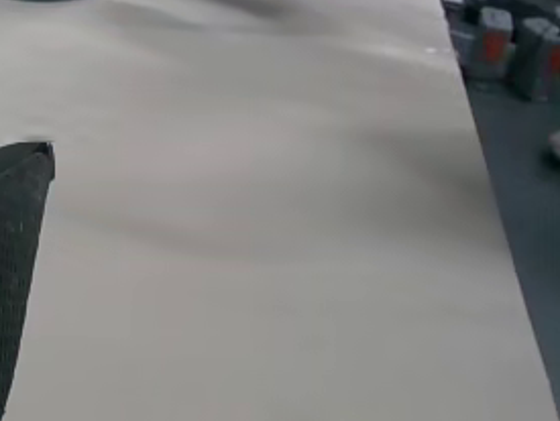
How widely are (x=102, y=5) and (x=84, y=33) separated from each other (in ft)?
0.11

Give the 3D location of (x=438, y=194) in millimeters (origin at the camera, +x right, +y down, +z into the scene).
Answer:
(59, -7, 303)

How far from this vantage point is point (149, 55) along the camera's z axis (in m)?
0.36

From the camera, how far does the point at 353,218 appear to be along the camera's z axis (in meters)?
0.28

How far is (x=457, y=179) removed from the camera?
1.024 feet

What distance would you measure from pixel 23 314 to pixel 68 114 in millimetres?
230

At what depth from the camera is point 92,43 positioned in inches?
14.18

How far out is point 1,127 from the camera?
297 millimetres

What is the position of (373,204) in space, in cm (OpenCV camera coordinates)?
(3.4, -0.3, 29.3)

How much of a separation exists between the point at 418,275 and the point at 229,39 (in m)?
0.17

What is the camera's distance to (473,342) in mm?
247

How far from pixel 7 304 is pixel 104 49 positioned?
0.29 meters

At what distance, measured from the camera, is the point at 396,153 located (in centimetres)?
32.1

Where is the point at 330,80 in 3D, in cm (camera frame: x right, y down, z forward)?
(2.3, -5.9, 36.2)

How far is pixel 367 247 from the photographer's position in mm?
274

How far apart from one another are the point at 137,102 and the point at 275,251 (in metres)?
0.10

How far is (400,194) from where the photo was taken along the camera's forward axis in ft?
0.98
